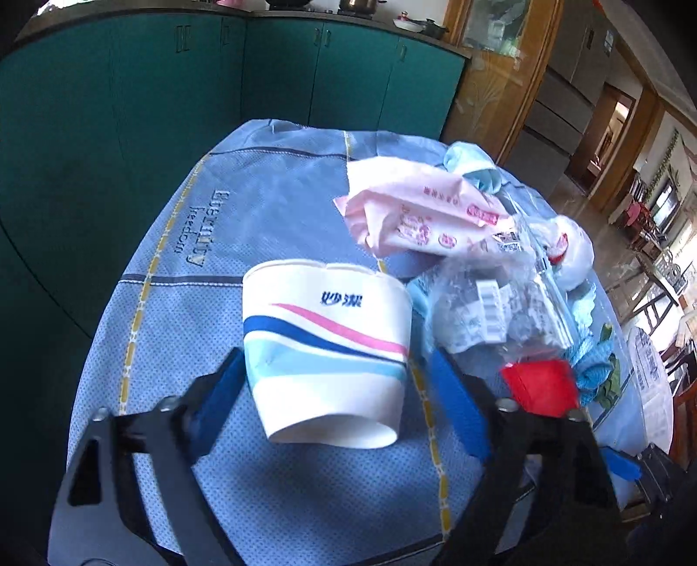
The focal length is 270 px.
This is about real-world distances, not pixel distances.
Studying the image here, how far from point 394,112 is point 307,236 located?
1.58m

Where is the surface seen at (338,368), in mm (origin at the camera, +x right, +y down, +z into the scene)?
(0, 30, 88)

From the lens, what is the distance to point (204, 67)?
2.281 ft

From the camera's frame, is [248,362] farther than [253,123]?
No

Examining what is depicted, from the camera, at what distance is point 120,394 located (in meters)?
0.09

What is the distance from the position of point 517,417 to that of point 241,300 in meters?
0.14

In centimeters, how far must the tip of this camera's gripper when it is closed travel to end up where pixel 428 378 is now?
5.2

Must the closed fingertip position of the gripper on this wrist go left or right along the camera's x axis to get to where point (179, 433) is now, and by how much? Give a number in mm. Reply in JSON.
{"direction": "left", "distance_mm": 45}

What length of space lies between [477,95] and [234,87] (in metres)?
1.31

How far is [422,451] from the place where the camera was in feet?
0.35

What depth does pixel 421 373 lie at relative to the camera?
13.3 cm

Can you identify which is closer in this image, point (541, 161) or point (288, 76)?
point (288, 76)

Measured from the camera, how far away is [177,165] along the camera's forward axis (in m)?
0.77

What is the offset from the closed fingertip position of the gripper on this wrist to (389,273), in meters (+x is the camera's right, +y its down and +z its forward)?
(0.036, -0.039, 0.051)

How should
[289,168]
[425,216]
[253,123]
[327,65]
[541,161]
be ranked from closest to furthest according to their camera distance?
[425,216] < [289,168] < [253,123] < [327,65] < [541,161]

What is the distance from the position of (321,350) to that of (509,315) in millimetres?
84

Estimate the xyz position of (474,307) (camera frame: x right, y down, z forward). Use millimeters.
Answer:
(62, 13, 110)

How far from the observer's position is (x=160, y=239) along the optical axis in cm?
16.1

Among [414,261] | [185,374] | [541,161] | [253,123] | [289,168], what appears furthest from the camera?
[541,161]

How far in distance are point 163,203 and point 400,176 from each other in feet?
2.86

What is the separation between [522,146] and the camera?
50.57 inches

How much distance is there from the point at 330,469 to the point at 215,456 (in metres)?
0.05

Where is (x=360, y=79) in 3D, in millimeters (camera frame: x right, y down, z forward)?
(130, -1138, 1207)

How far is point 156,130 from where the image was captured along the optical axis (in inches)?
22.20

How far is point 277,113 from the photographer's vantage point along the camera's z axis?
4.460 ft

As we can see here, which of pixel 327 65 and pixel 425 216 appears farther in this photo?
pixel 327 65

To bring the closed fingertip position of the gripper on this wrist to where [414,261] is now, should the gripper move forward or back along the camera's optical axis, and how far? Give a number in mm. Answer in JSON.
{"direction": "forward", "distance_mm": 61}
